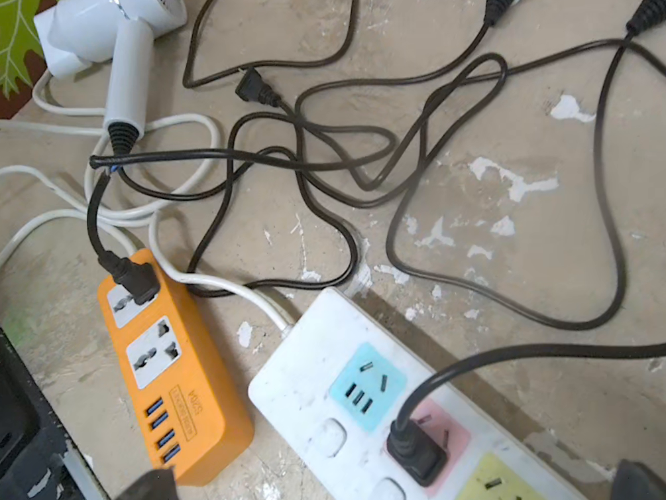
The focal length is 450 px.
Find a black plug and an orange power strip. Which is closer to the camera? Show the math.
Black plug: pixel (409, 443), depth ≈ 21.2 cm
Orange power strip: pixel (189, 404), depth ≈ 26.9 cm
Comparison: 21.2 < 26.9
Closer: black plug
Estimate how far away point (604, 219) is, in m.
0.278
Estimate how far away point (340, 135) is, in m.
0.368
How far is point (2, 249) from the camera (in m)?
0.428
